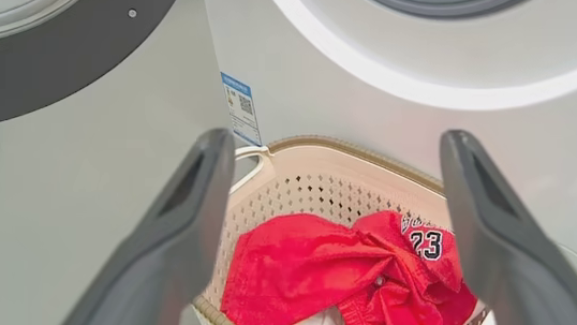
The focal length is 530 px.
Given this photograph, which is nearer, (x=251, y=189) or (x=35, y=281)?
(x=251, y=189)

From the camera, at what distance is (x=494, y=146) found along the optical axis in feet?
1.42

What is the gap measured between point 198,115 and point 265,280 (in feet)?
1.50

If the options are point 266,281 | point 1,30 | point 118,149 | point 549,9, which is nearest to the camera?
point 549,9

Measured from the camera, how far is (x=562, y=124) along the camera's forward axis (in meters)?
0.38

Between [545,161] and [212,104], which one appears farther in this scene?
[212,104]

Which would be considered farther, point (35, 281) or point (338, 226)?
point (35, 281)

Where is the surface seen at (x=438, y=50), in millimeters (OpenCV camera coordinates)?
(131, -98, 449)

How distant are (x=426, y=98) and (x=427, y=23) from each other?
6.7 cm

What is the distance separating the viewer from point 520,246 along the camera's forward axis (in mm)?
84

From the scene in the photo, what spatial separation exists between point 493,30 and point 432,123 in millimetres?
102

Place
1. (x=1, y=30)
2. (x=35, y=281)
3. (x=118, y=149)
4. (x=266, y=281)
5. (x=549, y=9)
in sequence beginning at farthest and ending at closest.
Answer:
(x=118, y=149), (x=35, y=281), (x=266, y=281), (x=1, y=30), (x=549, y=9)

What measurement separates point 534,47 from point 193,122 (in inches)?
23.67

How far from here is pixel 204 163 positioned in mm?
99

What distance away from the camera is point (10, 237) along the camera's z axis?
70.7cm

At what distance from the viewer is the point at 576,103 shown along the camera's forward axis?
364 mm

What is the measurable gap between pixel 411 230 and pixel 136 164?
456mm

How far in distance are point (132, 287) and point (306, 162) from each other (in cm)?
49.9

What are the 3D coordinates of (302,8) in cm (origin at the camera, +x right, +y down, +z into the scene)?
(1.5, -16.3, 54.4)

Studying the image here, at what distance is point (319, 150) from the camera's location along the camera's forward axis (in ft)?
1.85

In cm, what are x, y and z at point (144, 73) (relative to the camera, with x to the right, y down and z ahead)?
(-27.6, -17.4, 102.2)

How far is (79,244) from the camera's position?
68.6 centimetres

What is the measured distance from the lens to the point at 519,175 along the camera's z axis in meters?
0.43
